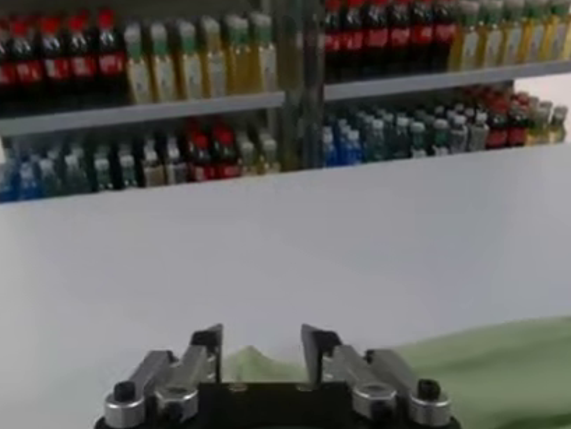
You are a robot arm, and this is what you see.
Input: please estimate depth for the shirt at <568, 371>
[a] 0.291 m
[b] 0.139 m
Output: [a] 0.291 m
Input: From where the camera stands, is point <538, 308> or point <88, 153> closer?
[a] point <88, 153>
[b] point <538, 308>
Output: [b] point <538, 308>
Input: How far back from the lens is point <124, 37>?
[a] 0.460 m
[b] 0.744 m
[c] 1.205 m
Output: [c] 1.205 m
